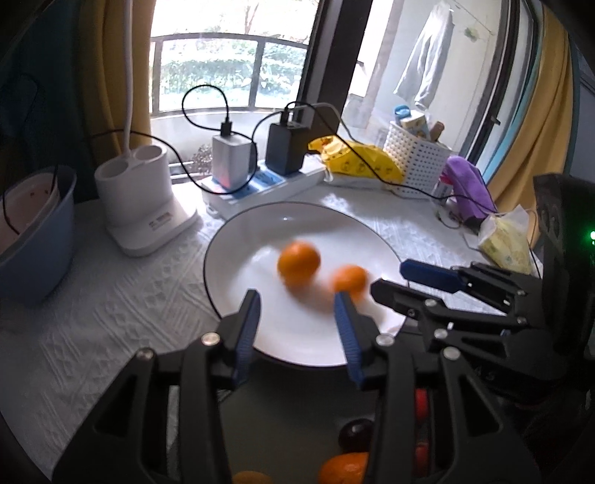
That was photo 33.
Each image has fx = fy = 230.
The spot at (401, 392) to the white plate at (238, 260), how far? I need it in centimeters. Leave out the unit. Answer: 17.1
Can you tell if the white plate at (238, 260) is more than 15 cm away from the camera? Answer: yes
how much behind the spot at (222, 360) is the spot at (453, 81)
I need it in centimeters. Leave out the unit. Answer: 74.6
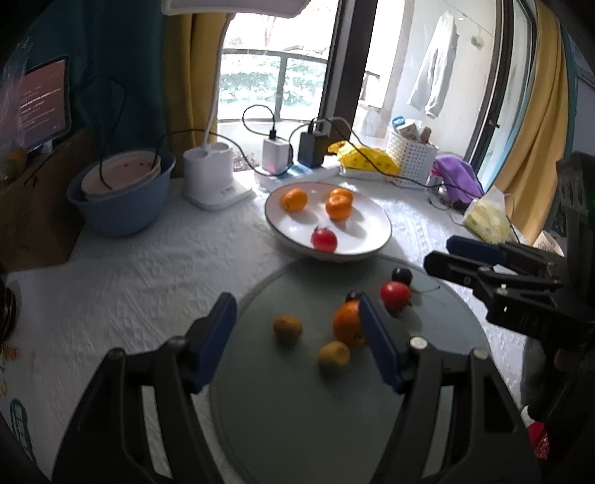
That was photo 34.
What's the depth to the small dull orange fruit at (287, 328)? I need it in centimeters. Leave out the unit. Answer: 17.8
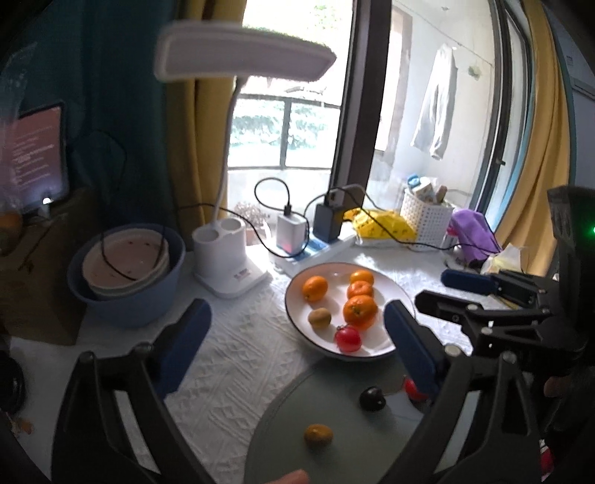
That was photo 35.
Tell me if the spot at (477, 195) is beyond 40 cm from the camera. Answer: yes
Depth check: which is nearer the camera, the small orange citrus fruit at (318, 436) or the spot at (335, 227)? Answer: small orange citrus fruit at (318, 436)
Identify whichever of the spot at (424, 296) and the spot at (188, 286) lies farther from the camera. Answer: spot at (188, 286)
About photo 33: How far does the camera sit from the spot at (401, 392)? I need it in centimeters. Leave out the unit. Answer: 4.9
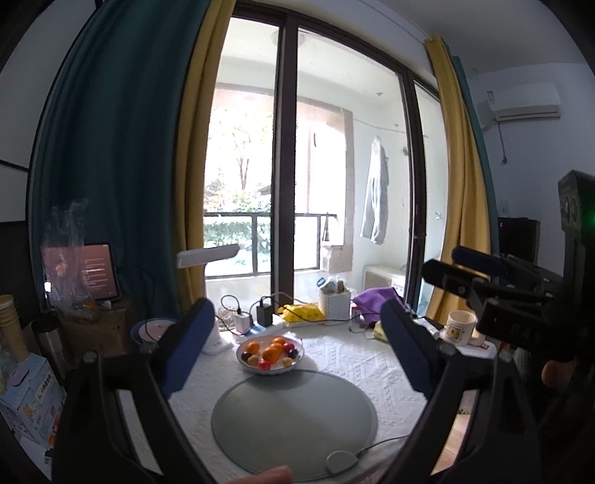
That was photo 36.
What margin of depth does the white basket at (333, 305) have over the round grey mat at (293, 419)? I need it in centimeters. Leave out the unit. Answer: 40.6
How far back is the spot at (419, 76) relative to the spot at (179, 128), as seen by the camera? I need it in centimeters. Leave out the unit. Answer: 64.8
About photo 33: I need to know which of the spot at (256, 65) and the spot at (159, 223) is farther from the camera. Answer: spot at (256, 65)
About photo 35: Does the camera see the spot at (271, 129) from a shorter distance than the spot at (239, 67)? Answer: no
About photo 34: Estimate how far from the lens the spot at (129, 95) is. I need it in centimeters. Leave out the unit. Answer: 24.2
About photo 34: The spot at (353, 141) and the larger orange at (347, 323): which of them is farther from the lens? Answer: spot at (353, 141)
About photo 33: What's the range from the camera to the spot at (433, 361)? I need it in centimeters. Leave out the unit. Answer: 6.4
